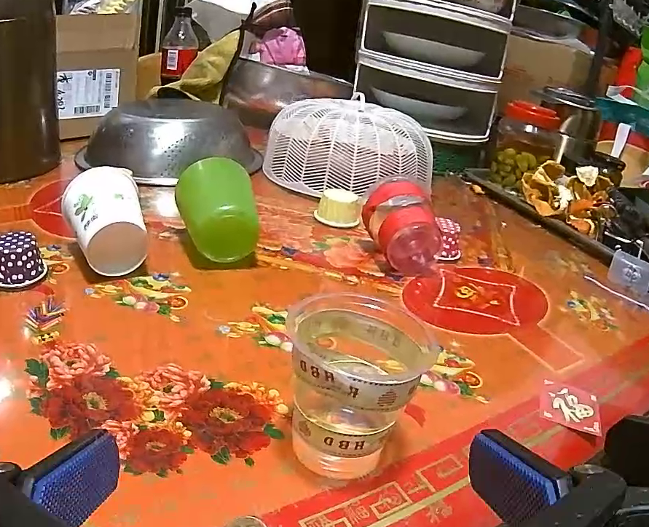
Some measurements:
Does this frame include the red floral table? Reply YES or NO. YES
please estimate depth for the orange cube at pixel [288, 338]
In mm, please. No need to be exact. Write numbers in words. not found
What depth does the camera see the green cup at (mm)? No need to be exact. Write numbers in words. four hundred twenty-two millimetres
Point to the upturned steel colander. [170, 140]
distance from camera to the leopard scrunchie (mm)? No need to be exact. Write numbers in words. not in this picture
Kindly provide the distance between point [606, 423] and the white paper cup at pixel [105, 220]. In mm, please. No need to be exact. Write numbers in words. three hundred ninety-two millimetres
